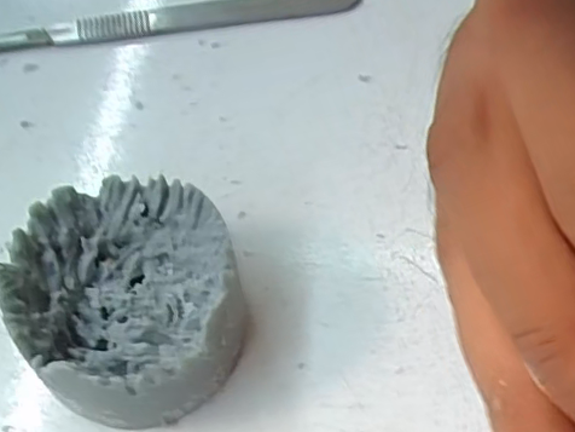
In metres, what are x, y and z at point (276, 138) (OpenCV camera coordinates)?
(-0.003, -0.022, 0.207)

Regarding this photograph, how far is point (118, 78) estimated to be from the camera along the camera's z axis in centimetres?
22.3

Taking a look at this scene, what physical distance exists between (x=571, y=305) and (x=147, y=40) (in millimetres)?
181

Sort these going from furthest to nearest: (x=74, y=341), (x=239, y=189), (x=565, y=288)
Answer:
(x=239, y=189), (x=74, y=341), (x=565, y=288)

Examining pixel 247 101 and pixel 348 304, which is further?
pixel 247 101

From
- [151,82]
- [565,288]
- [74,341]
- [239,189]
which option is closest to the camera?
[565,288]

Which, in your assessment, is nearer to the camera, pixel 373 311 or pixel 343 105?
pixel 373 311

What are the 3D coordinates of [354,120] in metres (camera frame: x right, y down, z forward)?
(0.020, -0.028, 0.212)

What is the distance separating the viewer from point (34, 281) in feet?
0.526

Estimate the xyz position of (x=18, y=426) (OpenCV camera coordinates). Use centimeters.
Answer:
(-6.1, 4.7, 16.1)

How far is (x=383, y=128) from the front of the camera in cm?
20.9

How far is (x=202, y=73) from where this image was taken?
0.223m

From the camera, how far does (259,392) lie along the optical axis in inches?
6.46

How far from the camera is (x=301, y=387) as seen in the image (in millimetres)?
165

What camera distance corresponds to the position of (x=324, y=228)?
19.0cm

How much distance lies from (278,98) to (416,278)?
7.2 centimetres

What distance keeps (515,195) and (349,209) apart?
4.22 inches

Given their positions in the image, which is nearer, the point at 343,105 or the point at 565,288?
the point at 565,288

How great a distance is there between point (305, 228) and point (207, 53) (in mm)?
74

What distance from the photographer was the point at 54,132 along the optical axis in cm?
21.0

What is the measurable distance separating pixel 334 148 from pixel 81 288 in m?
0.081

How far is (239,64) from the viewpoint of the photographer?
0.729 feet
